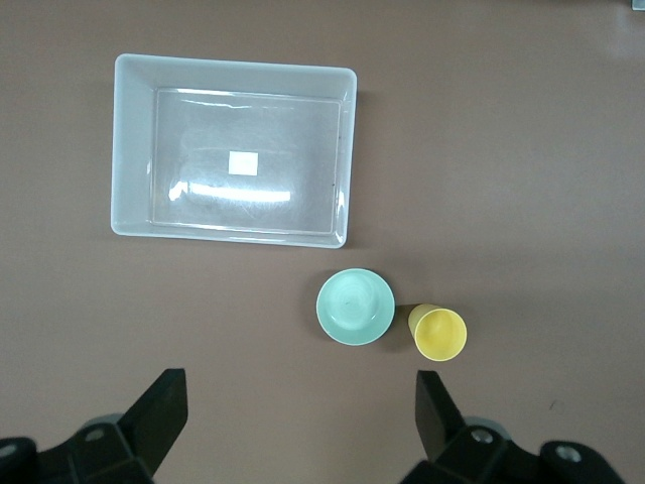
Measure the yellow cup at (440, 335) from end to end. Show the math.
Real size ≈ 8.2 cm
Opposite edges: (430, 305), (448, 359)
Size in the image = √((448 - 430)² + (359 - 305)²) = 57 px
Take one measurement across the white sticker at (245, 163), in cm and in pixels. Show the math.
Real size ≈ 4.5 cm
Opposite edges: (229, 163), (257, 163)
Size in the image = 257 - 229 = 28 px
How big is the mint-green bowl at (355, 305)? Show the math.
Real size ≈ 12.2 cm
Opposite edges: (338, 341), (372, 272)
Size in the image = √((372 - 338)² + (341 - 272)²) = 77 px
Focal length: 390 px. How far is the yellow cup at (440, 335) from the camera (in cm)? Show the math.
Depth = focal length × real size / size in the image = 390 × 8.2 / 57 = 56.1 cm
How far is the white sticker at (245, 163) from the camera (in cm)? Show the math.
Depth = focal length × real size / size in the image = 390 × 4.5 / 28 = 62.7 cm
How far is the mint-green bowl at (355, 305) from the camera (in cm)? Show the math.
Depth = focal length × real size / size in the image = 390 × 12.2 / 77 = 61.8 cm
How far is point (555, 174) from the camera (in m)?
0.633
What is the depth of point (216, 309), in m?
0.638
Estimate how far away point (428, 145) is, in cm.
62.6
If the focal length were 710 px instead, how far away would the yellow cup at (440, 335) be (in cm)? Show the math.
Depth = focal length × real size / size in the image = 710 × 8.2 / 57 = 102.1 cm
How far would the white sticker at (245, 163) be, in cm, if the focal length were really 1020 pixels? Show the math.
Depth = focal length × real size / size in the image = 1020 × 4.5 / 28 = 163.9 cm
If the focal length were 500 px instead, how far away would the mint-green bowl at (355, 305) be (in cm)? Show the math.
Depth = focal length × real size / size in the image = 500 × 12.2 / 77 = 79.2 cm
